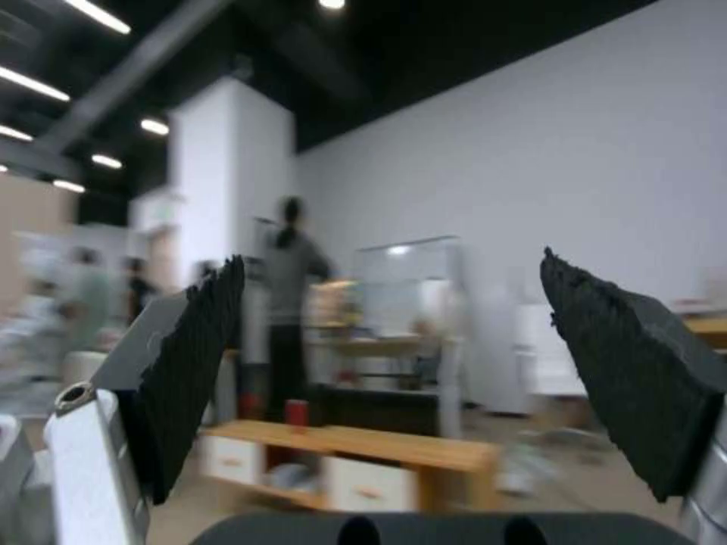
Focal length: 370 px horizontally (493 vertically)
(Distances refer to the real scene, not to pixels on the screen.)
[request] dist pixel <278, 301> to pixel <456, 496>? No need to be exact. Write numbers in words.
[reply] one hundred seventy centimetres
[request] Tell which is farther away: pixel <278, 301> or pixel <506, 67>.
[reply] pixel <506, 67>
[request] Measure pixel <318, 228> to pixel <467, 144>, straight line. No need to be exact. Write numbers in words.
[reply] two hundred fifty-five centimetres
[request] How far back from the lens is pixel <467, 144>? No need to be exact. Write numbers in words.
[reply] four hundred sixty-nine centimetres
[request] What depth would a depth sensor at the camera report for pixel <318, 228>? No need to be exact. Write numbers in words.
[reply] six hundred one centimetres
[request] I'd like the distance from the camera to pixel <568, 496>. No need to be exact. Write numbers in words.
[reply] two hundred fifteen centimetres
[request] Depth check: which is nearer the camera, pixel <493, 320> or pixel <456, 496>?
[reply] pixel <456, 496>
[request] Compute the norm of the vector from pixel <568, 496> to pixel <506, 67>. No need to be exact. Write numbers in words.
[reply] three hundred seventy-seven centimetres
